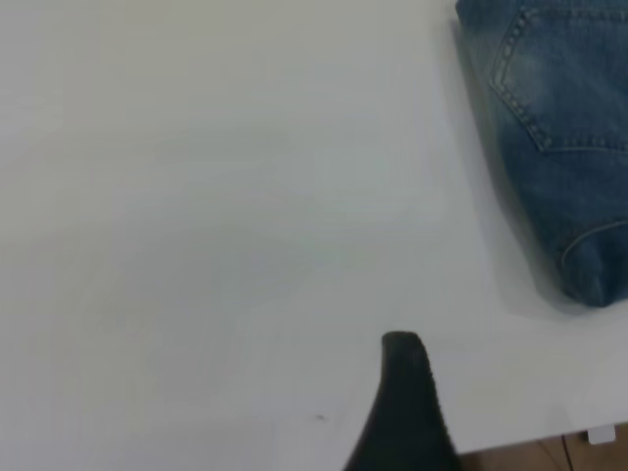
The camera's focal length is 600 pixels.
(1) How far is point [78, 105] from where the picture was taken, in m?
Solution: 0.472 m
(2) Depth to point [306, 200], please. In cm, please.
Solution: 45.8 cm
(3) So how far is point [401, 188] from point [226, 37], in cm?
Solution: 20.0 cm
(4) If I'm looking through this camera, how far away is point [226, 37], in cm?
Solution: 51.3 cm
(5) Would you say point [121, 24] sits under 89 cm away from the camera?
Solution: Yes
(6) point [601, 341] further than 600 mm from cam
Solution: No
